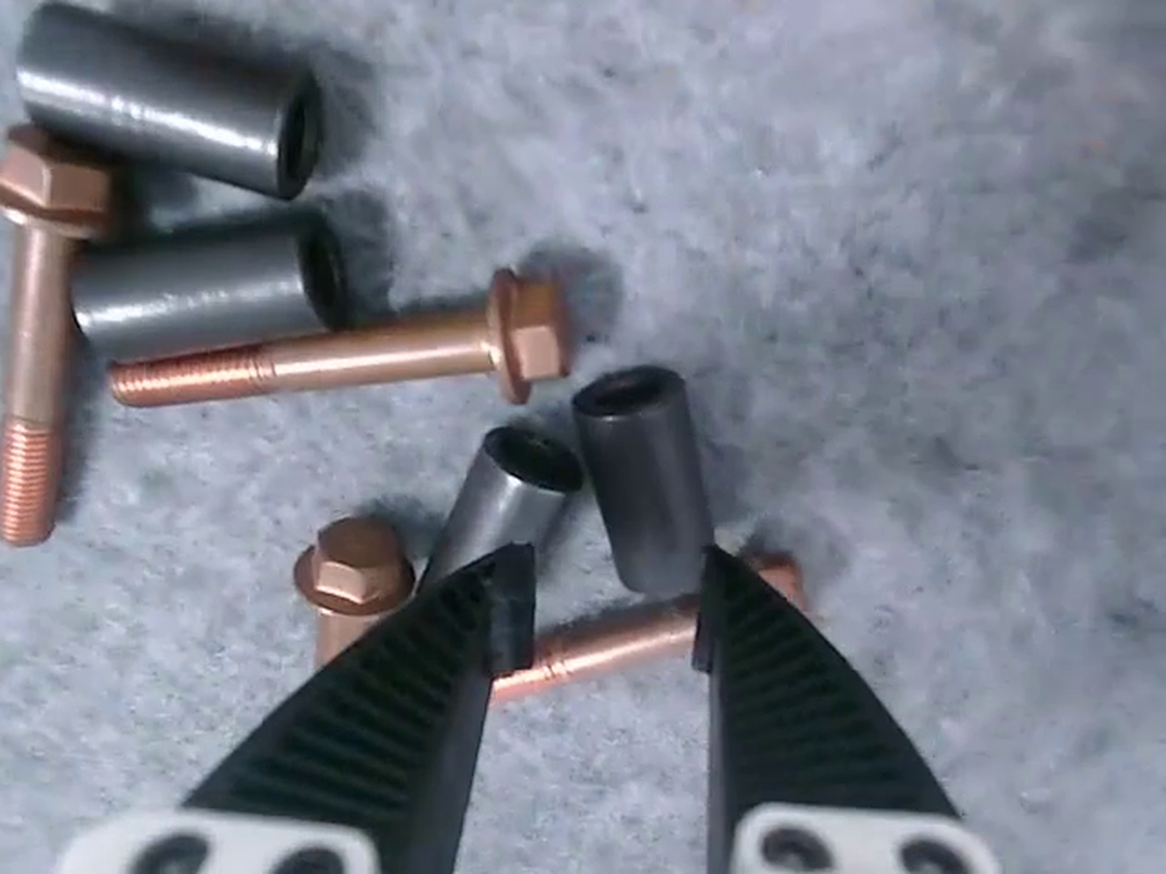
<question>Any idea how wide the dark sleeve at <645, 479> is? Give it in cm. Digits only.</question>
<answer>2</answer>
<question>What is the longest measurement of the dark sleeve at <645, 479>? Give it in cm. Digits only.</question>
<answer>4</answer>
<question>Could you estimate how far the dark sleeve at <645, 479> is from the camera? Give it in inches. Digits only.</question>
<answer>5</answer>
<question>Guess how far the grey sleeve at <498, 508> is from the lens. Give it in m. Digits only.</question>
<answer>0.14</answer>
